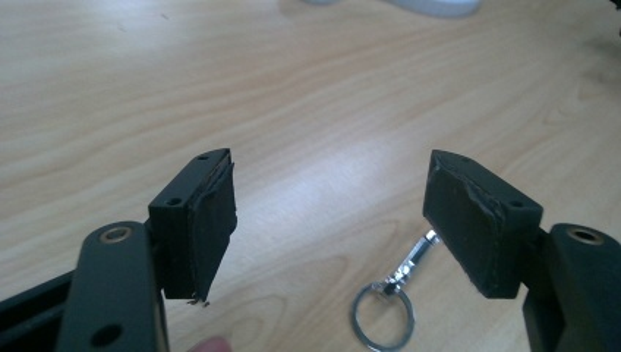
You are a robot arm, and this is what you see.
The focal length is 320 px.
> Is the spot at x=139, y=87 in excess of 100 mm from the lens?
yep
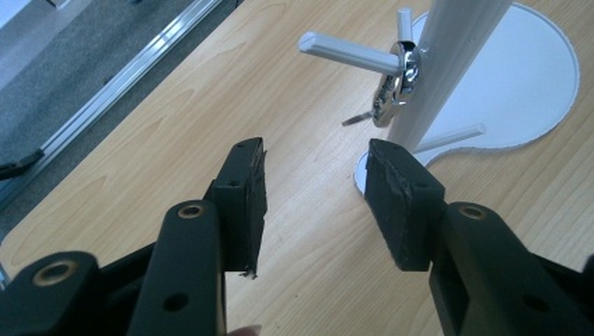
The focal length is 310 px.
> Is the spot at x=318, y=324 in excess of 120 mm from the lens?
yep
